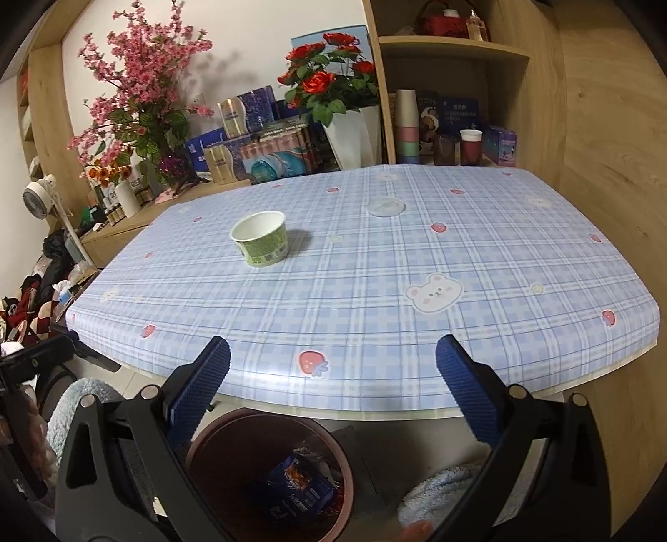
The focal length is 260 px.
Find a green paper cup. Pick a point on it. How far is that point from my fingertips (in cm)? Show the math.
Where the fingertips would meet: pixel (336, 338), depth ~ 12.9 cm
Green paper cup: pixel (262, 238), depth ~ 33.2 cm
Ahead = object depth - fingertip depth = 33.2 - 12.9 = 20.3 cm
Right of the fingertips ~ -9.6 cm
Down from the fingertips ~ -7.5 cm
Distance = sqrt(ahead**2 + right**2 + down**2) = sqrt(20.3**2 + (-9.6)**2 + (-7.5)**2) = 23.7 cm
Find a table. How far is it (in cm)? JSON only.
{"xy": [479, 234], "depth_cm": 34.1}
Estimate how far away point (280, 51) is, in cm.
72.7
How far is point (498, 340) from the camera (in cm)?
20.4
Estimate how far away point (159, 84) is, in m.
0.693
